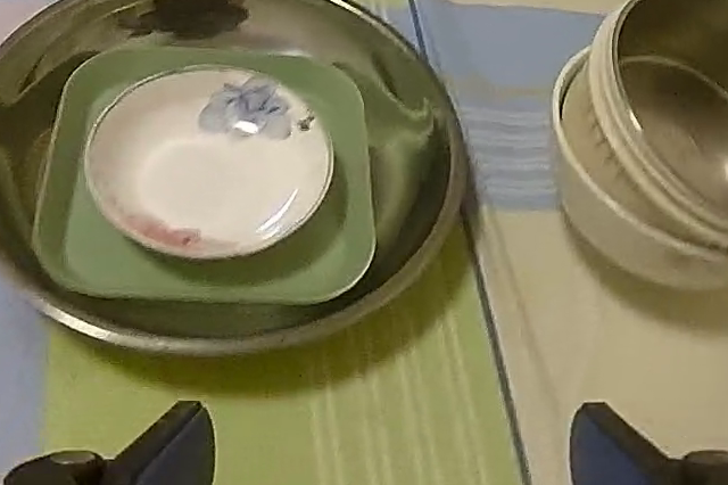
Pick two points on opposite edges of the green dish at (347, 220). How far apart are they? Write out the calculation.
Real span: about 13.9 cm
Edge pixels: (43, 168), (370, 181)
Apparent span = sqrt((370 - 43)^2 + (181 - 168)^2) = 327 px
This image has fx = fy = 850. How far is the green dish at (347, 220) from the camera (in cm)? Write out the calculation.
Distance = focal length * real span / apparent span = 850 * 13.9 / 327 = 36.1 cm
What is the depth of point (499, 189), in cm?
38.2
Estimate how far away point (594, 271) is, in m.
0.362
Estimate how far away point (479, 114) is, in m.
0.410
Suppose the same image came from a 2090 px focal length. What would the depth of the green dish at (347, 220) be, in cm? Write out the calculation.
Distance = focal length * real span / apparent span = 2090 * 13.9 / 327 = 88.8 cm
